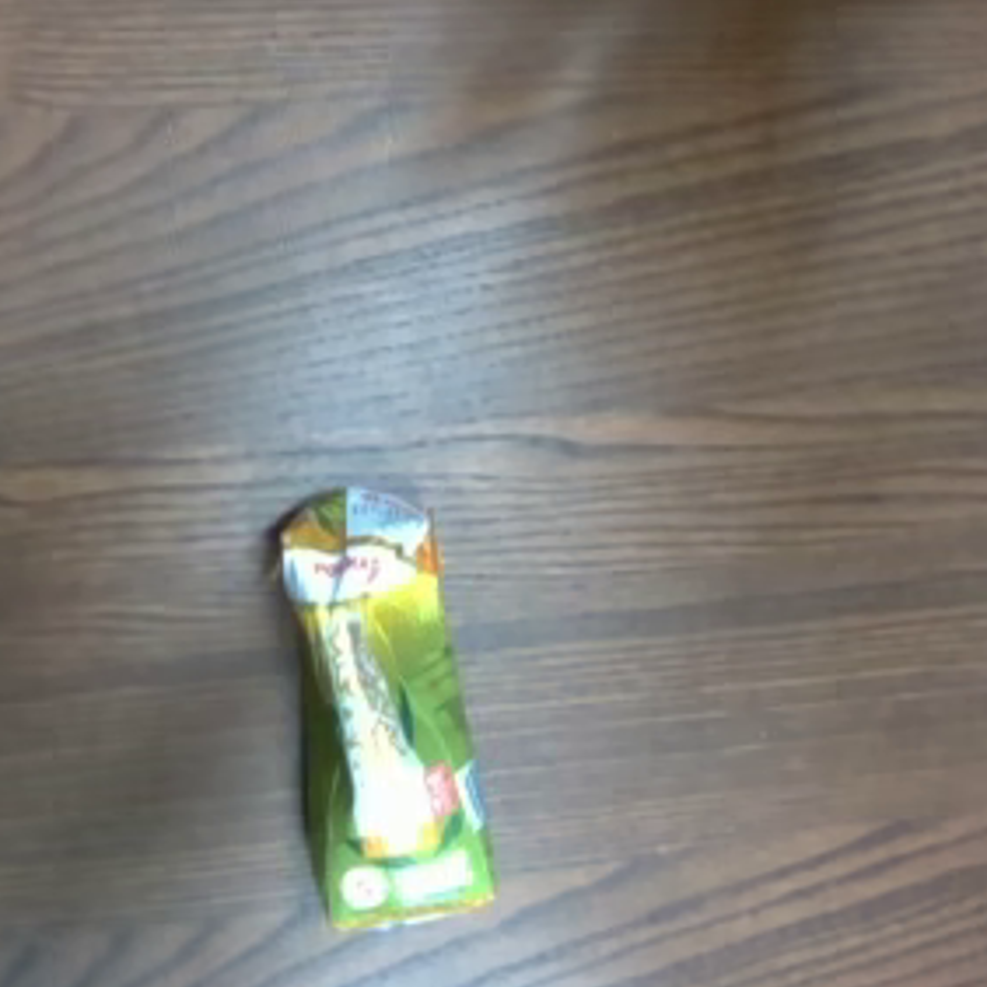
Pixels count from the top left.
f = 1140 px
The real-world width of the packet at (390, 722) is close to 5.4 cm.
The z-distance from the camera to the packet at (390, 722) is 35.6 cm.
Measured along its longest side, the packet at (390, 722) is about 14.3 cm.
